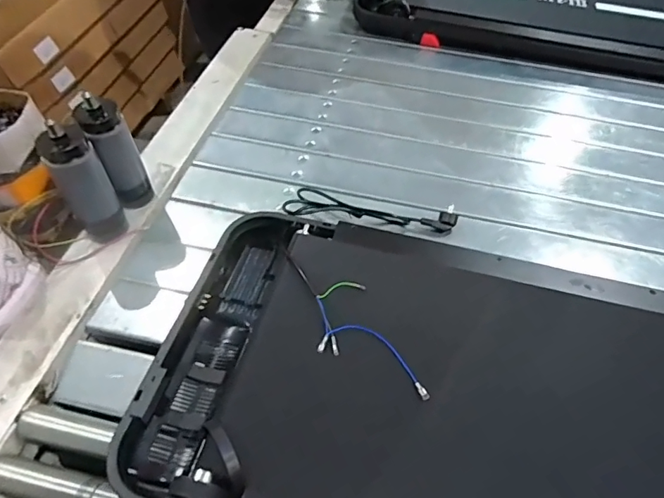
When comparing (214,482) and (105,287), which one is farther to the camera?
(105,287)

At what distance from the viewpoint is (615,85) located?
1.225m

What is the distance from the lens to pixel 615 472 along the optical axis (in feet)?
2.660

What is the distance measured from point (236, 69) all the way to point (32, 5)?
28.40 inches

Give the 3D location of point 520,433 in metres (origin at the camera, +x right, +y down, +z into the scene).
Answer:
(0.375, 0.364, 0.905)

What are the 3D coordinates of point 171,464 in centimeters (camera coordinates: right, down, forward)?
(-21.3, 28.8, 65.1)

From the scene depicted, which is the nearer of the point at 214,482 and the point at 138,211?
the point at 214,482

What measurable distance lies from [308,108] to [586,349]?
0.784m

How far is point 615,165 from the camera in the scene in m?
1.088

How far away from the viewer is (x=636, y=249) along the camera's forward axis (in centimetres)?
87.0

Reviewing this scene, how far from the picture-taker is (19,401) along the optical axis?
28.70 inches

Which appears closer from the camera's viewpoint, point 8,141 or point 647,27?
point 8,141

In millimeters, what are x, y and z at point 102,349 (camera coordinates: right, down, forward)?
(-357, 156, 768)

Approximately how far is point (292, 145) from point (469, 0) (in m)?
0.781

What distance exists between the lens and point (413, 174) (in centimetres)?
101.0

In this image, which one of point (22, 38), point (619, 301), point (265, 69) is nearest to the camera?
point (619, 301)

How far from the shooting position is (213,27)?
151.8 cm

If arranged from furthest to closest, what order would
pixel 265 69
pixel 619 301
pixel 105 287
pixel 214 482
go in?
pixel 265 69
pixel 105 287
pixel 619 301
pixel 214 482

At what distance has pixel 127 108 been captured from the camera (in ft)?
6.148

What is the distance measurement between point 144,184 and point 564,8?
3.970 feet

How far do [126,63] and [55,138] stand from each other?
128.4 cm

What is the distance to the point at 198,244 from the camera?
898 millimetres

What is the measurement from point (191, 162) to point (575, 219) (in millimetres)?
818
